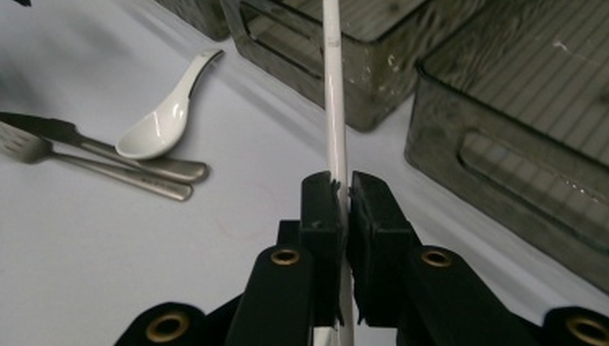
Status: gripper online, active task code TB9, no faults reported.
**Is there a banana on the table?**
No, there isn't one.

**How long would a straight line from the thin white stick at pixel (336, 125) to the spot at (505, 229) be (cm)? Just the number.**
14.2

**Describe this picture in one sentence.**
A black gripper holds a thin white stick above a white surface, with a knife, a fork and a white spoon on the left and see-through grey bins at the back and right.

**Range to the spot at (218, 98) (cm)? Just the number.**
28.2

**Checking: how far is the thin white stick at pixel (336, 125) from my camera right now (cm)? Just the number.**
11.0

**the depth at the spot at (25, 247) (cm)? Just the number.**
23.1

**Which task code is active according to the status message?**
The active task code is TB9.

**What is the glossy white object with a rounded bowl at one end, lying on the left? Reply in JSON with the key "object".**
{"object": "spoon"}

